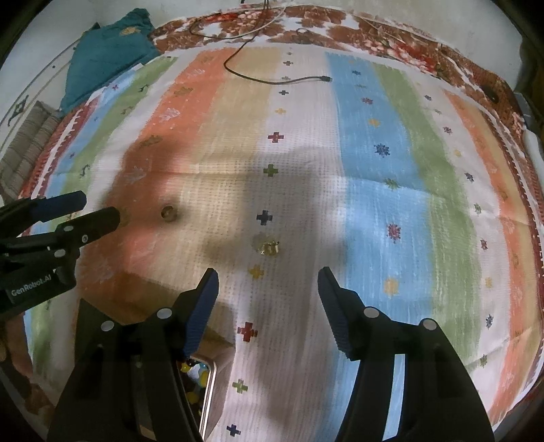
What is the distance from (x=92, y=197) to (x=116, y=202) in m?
0.07

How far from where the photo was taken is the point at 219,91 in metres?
0.31

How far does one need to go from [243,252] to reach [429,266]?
21.1cm

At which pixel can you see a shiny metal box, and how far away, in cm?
(208,392), 9.8 cm

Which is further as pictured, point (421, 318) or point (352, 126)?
point (352, 126)

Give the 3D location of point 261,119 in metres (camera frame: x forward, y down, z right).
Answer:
(0.272, -0.147, -0.014)

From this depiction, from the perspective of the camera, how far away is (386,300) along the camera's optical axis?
176 mm

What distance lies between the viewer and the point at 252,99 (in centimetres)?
29.2

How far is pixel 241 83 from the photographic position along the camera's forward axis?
0.31 metres

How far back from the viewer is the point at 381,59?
37.2 cm

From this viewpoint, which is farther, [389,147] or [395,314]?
[389,147]

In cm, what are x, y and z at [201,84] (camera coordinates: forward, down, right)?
(32.0, -26.3, -13.4)

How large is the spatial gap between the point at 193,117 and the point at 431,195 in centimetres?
36.5

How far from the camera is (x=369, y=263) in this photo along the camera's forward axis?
19.1cm

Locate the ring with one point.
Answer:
(168,213)

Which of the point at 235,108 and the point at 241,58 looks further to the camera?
the point at 241,58

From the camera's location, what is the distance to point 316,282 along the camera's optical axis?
0.614 ft

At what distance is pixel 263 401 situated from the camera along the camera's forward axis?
0.469ft

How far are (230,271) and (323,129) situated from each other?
21.5 centimetres
